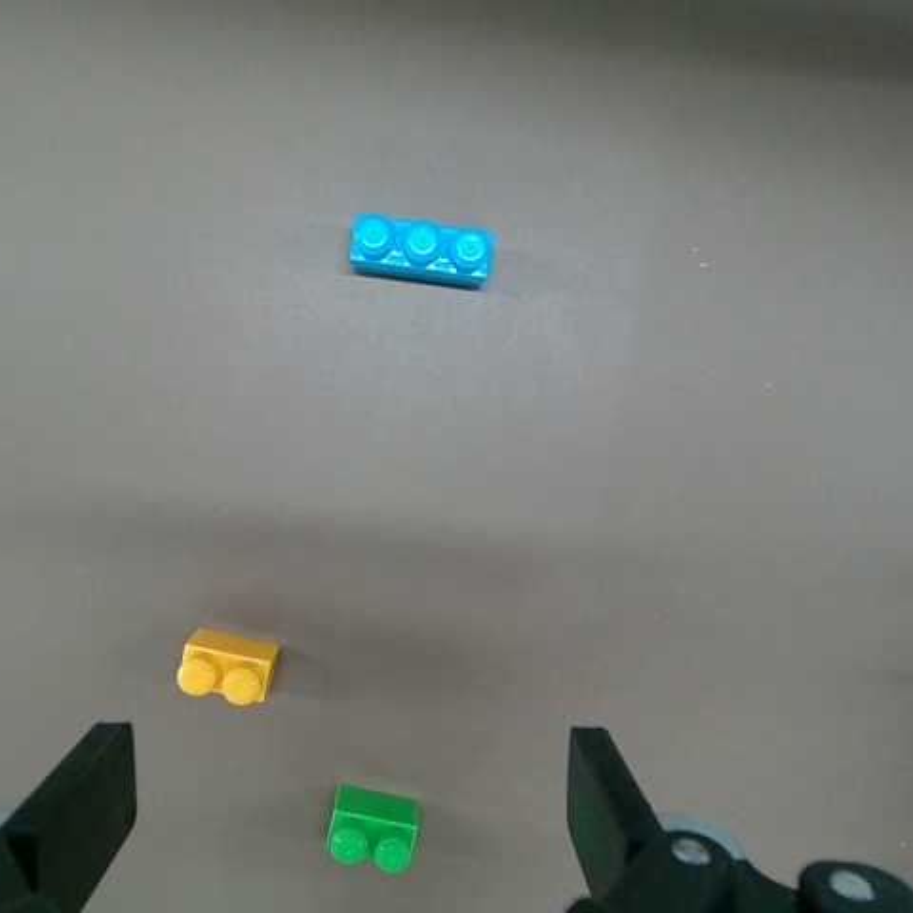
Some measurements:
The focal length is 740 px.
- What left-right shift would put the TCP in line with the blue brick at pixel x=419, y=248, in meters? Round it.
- 0.02 metres to the right or so.
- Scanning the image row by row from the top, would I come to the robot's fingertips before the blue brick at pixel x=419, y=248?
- No.
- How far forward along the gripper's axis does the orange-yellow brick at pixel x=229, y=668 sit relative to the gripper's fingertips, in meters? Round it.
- Estimated 0.34 metres.
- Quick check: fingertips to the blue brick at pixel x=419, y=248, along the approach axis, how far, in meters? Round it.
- Close to 0.33 metres.
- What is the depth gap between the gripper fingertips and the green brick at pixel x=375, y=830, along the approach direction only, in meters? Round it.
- Still 0.35 metres.
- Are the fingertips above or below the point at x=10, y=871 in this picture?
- The fingertips appear above the point at x=10, y=871 in the picture.
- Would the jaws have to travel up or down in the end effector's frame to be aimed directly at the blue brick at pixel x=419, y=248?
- For pointing at the blue brick at pixel x=419, y=248, the required vertical shift in gripper coordinates is up.
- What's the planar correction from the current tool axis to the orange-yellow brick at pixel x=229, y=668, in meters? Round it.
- Move 0.11 metres to the left and 0.11 metres down.
